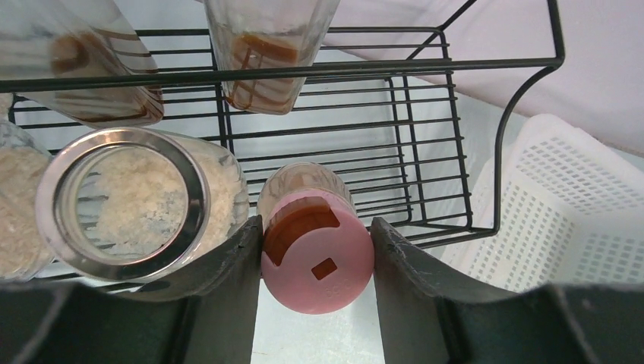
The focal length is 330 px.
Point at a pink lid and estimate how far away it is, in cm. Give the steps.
Pixel: (318, 246)
Edge pixels: (309, 313), (328, 193)
Span in the image = sqrt((328 - 309)^2 + (313 - 193)^2) = 121 px
True span ≈ 4.9 cm
Distance from the camera = focal length * true span / span in the image = 330 * 4.9 / 121 = 13.4 cm
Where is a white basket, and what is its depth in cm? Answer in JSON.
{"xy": [569, 239], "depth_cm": 48.5}
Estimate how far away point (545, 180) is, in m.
0.455
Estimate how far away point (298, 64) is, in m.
0.176
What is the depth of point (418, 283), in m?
0.076
